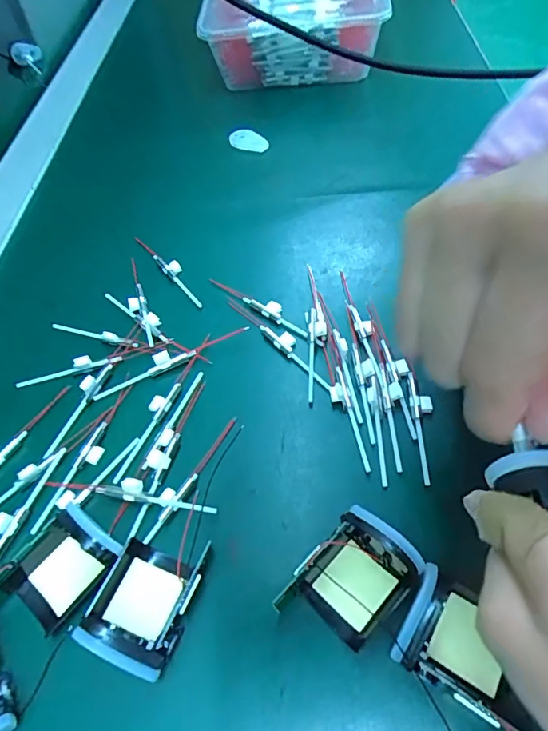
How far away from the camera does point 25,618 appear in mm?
196

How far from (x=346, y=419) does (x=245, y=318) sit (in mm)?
87

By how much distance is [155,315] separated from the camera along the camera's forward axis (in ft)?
0.93

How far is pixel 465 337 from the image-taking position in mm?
127

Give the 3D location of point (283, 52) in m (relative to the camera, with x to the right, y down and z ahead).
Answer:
(0.009, -0.280, 0.417)

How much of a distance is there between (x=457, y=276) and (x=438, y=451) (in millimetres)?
115

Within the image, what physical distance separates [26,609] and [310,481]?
0.440ft

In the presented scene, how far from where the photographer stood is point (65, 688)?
18.3 cm

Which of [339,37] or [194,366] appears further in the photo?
[339,37]

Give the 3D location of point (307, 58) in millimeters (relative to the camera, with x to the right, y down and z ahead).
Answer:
(31, -277, 421)

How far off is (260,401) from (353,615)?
4.34 inches

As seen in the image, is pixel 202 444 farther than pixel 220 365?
No

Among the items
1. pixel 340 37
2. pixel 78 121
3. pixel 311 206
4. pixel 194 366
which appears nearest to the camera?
pixel 194 366

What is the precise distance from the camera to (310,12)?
1.326ft

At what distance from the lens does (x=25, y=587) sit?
0.660 ft

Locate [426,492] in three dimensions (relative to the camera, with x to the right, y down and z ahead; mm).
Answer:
(70, 58, 212)

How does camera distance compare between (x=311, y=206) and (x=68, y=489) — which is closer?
(x=68, y=489)

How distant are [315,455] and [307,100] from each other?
36.1cm

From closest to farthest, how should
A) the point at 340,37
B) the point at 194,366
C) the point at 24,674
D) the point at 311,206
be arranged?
1. the point at 24,674
2. the point at 194,366
3. the point at 311,206
4. the point at 340,37

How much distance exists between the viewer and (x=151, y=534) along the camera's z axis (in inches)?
8.20

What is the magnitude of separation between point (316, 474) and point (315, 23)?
385 millimetres

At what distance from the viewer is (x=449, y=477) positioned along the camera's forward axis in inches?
8.33

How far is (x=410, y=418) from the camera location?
0.756 feet
